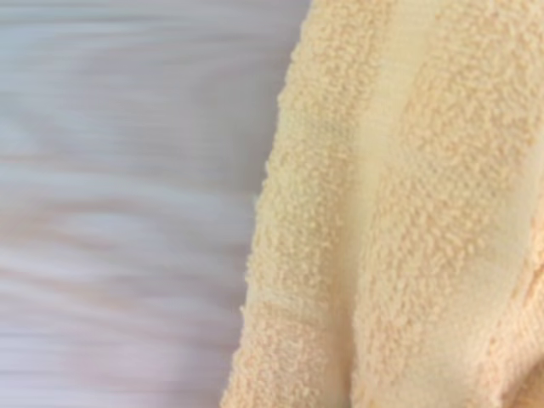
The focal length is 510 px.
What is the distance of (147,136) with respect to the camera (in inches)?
8.22

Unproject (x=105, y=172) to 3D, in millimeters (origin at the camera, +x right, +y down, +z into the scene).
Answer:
(-70, -14, 208)

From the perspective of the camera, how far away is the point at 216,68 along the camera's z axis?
0.211 meters

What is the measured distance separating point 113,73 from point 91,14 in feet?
0.083

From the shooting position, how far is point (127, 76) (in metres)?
0.208

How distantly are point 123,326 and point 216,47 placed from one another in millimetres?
121

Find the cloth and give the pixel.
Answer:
(409,212)

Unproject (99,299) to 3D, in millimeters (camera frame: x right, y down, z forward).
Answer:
(-73, 38, 209)

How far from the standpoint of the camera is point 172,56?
0.210m

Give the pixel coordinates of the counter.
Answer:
(127, 212)

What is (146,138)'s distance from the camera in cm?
20.9

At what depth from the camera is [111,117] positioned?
0.208 m

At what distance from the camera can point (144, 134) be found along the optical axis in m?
0.209

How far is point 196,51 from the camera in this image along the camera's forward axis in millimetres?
210

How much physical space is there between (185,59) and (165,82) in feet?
0.041
